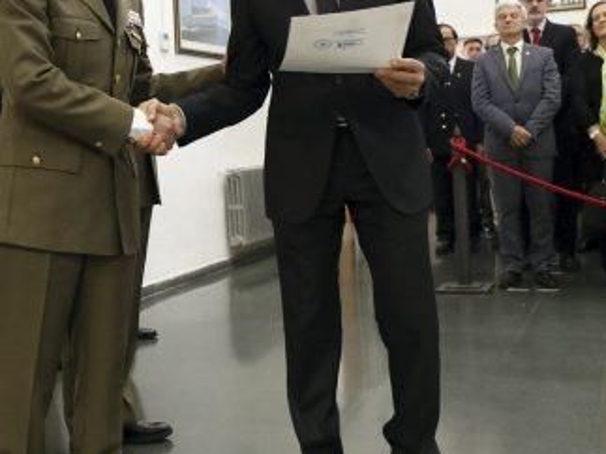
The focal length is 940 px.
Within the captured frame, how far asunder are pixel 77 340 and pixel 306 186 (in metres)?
0.64

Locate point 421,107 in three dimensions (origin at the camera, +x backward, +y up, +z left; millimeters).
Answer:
(-2144, 273, -267)

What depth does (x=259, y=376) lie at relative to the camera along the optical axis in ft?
12.1

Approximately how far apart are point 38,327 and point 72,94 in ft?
1.67

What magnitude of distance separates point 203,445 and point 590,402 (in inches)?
50.6

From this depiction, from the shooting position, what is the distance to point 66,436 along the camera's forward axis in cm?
313

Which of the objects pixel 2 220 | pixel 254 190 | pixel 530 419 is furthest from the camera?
pixel 254 190

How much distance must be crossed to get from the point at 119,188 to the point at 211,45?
4.50 metres

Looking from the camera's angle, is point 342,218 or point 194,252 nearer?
point 342,218

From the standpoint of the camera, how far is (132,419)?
9.93 ft

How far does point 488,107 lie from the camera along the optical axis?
5281mm

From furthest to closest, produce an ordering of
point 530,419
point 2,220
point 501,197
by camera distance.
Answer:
point 501,197 → point 530,419 → point 2,220

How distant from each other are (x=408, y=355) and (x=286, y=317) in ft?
0.97

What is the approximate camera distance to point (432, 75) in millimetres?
2099

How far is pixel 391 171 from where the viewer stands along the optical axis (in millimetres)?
2073

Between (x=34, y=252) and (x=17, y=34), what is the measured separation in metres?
0.47

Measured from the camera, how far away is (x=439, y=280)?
220 inches

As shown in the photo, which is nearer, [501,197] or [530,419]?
[530,419]

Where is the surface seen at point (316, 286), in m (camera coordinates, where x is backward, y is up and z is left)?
(-2.19, -0.13, -0.03)

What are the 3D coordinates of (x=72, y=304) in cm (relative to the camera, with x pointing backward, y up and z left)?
(-213, -17, 52)

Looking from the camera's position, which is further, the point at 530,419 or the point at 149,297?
the point at 149,297

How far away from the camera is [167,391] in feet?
11.6

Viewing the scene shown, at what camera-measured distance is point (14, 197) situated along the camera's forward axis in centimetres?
200
